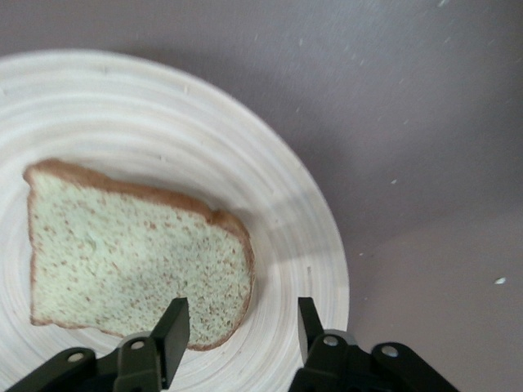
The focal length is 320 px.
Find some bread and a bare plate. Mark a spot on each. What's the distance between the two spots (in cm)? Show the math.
Bread: pixel (131, 254), depth: about 19.3 cm
Bare plate: pixel (286, 205), depth: about 17.9 cm
Difference across the image: about 9.8 cm
Depth difference = 19.3 - 17.9 = 1.4 cm
Total distance = sqrt(difference across the image^2 + depth difference^2) = sqrt(9.8^2 + 1.4^2) = 9.9 cm
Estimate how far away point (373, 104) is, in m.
0.196
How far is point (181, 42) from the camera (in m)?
0.191
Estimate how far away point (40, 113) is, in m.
0.174
